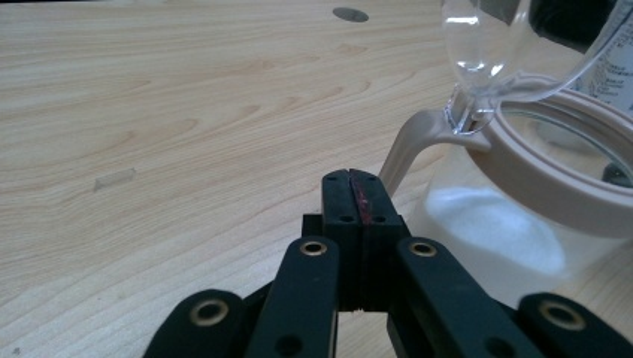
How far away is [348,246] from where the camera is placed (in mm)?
85

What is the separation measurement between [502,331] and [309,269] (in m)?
0.036

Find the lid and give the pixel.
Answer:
[478, 38]

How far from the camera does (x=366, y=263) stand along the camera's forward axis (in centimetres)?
8.5

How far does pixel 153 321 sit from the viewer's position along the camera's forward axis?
0.620ft

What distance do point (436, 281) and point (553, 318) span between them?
20mm

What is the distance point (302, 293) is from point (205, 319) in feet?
0.059

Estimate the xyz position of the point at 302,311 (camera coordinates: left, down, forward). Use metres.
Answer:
(0.003, 0.023, 0.057)

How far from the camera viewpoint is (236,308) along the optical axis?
0.196ft

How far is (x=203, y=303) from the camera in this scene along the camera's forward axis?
2.39 inches

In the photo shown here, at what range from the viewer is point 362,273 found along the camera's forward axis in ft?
0.281

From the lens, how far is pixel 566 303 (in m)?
0.060

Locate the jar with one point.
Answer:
(515, 217)

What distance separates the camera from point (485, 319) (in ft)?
0.178

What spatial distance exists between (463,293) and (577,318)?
19mm

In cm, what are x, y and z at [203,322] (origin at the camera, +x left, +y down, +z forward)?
(2.0, 2.5, 5.6)
